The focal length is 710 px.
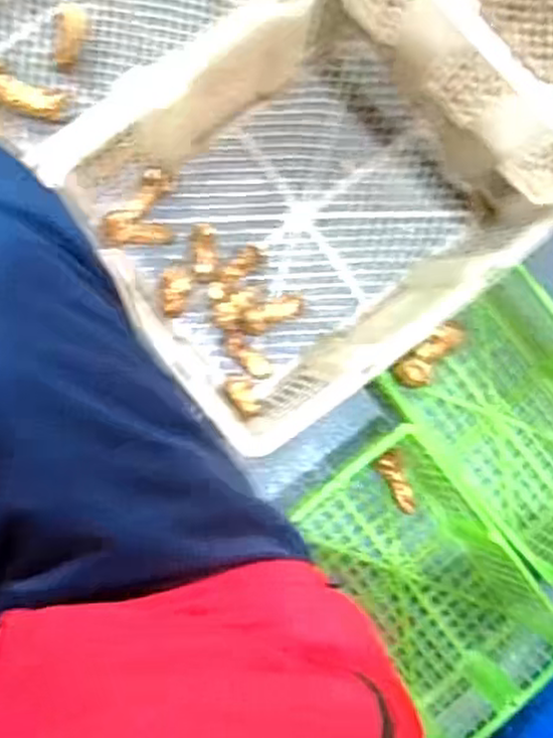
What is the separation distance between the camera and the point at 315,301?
86.1 centimetres

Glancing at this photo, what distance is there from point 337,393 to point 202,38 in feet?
1.21

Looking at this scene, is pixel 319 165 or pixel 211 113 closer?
pixel 211 113

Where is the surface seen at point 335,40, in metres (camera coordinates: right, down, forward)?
(0.072, -0.403, 0.878)

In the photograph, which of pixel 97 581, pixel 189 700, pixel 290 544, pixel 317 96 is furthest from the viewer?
pixel 317 96

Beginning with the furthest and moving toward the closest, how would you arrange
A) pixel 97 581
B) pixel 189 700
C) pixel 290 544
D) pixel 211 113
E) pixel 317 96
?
1. pixel 317 96
2. pixel 211 113
3. pixel 290 544
4. pixel 97 581
5. pixel 189 700

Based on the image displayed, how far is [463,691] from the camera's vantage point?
0.89 meters

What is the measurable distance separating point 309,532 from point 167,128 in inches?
19.17

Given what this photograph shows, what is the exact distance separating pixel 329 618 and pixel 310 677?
0.265 ft

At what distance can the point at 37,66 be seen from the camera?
31.99 inches

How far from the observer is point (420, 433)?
80.4cm

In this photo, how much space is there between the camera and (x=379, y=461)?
85.7 cm

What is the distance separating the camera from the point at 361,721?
337 millimetres

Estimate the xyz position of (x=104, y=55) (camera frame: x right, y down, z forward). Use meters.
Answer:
(-0.199, -0.360, 0.819)

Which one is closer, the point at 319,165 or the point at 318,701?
the point at 318,701

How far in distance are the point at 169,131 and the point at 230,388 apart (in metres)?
0.28

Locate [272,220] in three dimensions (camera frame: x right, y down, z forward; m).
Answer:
(-0.004, -0.175, 0.845)

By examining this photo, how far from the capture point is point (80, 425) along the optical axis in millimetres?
353

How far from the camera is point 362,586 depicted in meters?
0.88

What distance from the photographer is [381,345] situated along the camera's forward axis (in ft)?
2.43

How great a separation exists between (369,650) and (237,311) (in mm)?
459

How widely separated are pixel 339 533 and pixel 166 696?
57.5 cm

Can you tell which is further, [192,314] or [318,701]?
[192,314]
